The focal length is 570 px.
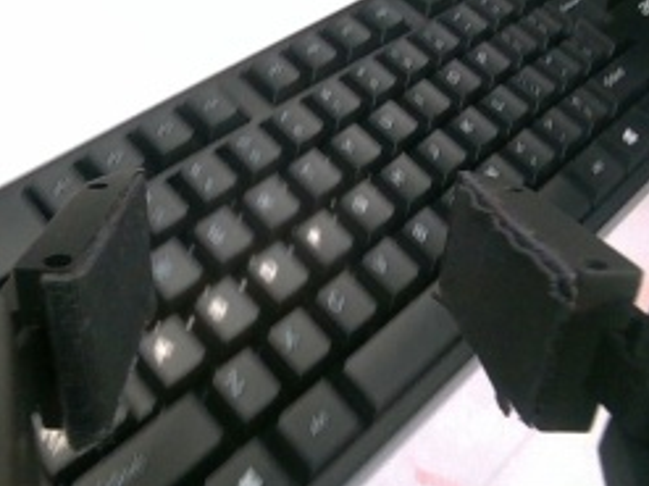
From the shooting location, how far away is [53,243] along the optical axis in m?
0.08

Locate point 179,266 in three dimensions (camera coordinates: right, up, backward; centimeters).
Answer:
(-4.1, -0.7, -15.6)

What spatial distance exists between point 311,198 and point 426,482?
8.9 centimetres

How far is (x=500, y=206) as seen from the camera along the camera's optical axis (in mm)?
102

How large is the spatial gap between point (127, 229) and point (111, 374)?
0.081 feet

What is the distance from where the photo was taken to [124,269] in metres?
0.09

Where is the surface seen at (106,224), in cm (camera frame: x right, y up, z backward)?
(-3.4, 0.3, -8.6)

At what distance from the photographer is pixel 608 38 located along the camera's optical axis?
0.26 m

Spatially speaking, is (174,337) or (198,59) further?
(198,59)

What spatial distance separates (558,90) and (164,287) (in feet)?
0.56

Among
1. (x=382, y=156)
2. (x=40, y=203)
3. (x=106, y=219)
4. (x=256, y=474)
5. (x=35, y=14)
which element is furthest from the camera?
(x=35, y=14)

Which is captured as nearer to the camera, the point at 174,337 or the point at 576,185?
the point at 174,337

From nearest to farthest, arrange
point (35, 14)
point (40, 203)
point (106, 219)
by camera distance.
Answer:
point (106, 219)
point (40, 203)
point (35, 14)

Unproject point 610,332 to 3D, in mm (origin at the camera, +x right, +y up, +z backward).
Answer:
(40, -13, -84)

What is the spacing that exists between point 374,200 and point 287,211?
2.8 centimetres

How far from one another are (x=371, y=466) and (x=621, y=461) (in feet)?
0.30

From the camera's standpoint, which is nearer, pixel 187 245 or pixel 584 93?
pixel 187 245

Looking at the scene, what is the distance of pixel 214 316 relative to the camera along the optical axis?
151 millimetres

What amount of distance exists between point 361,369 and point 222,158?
80mm

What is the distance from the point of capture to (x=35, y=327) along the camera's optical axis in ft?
0.24

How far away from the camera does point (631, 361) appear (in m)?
0.08

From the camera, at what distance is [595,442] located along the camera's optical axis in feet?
0.59

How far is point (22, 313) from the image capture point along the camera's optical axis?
74mm
